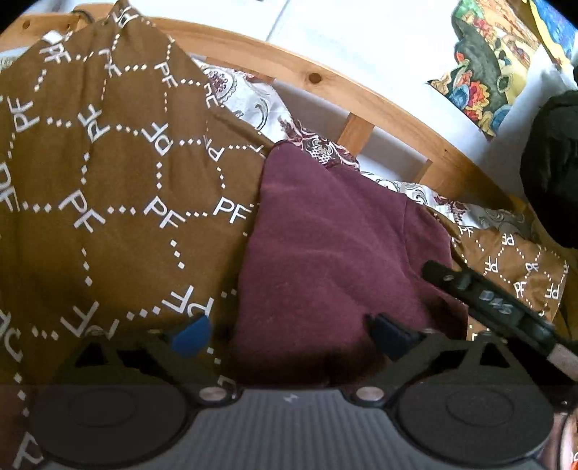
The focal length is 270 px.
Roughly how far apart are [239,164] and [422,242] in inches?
8.23

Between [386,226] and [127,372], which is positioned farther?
[386,226]

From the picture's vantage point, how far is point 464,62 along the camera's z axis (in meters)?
0.367

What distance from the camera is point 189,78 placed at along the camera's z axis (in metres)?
0.231

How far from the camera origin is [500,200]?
0.503 metres

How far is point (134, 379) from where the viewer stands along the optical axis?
58 mm

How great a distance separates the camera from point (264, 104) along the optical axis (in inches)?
13.65

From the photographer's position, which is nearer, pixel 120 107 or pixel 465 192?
pixel 120 107

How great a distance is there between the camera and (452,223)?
0.355 m

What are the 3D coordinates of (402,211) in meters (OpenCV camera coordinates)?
(0.119, -0.043, 0.270)

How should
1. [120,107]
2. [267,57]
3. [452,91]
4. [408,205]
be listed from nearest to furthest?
[120,107]
[408,205]
[267,57]
[452,91]

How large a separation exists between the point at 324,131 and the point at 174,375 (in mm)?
447

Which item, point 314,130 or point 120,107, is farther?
point 314,130

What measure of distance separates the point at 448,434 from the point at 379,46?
1.808ft

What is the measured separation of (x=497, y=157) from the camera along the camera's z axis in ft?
1.636

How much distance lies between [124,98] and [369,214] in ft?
0.843

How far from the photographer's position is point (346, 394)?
0.197 ft

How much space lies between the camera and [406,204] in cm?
28.0

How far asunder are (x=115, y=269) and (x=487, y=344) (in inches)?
7.70

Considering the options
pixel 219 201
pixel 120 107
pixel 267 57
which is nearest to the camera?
pixel 120 107

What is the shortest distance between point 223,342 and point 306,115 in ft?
1.265

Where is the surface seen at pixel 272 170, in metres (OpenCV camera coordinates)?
(-0.020, -0.084, 0.269)

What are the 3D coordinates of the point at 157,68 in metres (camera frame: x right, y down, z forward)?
(-0.132, -0.180, 0.194)
